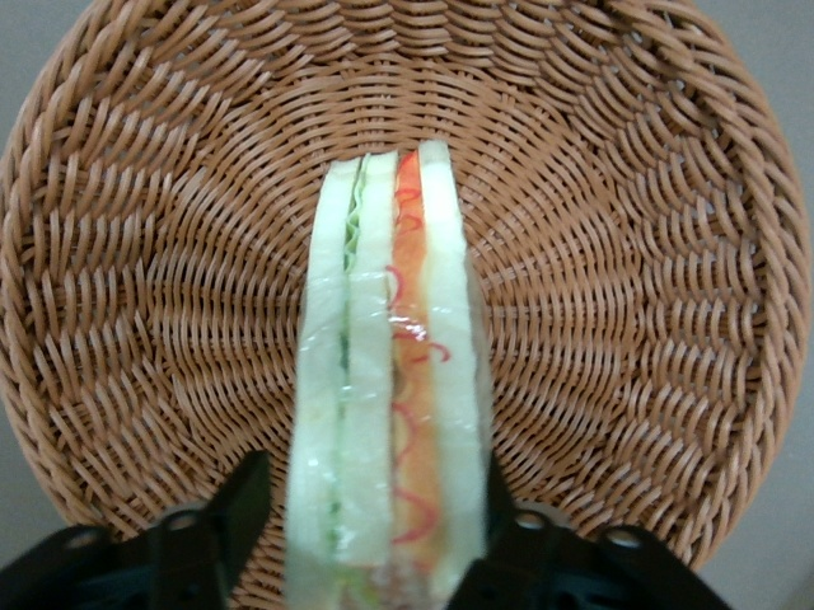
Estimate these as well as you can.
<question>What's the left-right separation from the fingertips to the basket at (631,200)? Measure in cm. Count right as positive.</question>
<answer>+10.3</answer>
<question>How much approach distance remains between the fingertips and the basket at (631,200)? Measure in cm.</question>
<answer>5.4</answer>
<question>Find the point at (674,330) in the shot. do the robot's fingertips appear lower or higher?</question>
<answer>lower</answer>
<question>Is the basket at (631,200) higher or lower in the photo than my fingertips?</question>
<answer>higher</answer>
